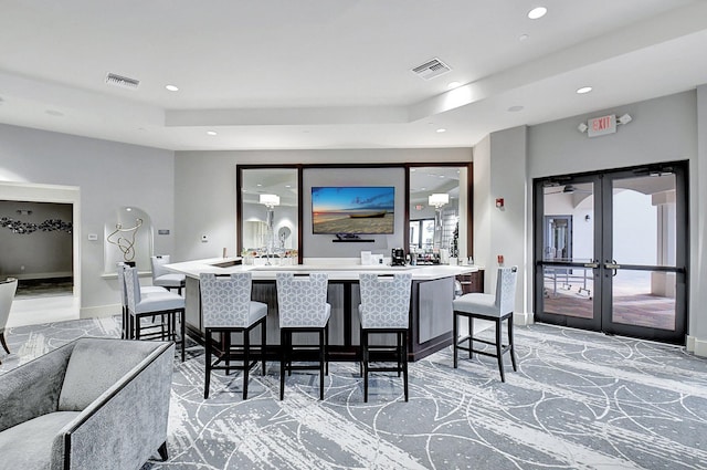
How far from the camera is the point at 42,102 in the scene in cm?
401

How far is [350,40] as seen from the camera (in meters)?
3.11

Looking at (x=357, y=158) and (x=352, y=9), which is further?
(x=357, y=158)

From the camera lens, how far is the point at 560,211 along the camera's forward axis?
4762 millimetres

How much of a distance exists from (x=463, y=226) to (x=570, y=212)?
1.71 metres

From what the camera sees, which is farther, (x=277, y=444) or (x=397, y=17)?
(x=397, y=17)

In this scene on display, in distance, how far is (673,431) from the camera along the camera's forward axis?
224 cm

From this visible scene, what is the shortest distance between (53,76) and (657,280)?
7.74 m

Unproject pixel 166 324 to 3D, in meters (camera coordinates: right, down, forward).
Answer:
(-2.65, 1.27, 4.59)

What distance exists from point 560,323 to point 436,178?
328 centimetres

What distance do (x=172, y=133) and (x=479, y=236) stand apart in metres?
5.31

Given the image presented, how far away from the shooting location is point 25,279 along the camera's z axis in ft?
31.7

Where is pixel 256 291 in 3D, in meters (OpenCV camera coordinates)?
(-1.05, 0.61, 3.52)

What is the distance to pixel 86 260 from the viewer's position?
17.6 ft

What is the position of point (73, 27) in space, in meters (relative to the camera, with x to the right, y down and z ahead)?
(-2.51, -1.86, 2.90)

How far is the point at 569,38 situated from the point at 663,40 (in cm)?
70

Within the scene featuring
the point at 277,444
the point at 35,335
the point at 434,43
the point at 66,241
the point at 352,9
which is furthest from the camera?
the point at 66,241

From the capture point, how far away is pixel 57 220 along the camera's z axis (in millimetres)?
10133

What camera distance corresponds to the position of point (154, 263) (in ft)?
16.5

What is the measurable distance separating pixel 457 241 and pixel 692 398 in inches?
146

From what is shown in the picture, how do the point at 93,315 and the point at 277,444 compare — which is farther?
the point at 93,315

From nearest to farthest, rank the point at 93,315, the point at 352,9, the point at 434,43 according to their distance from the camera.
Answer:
1. the point at 352,9
2. the point at 434,43
3. the point at 93,315

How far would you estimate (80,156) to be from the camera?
5316mm
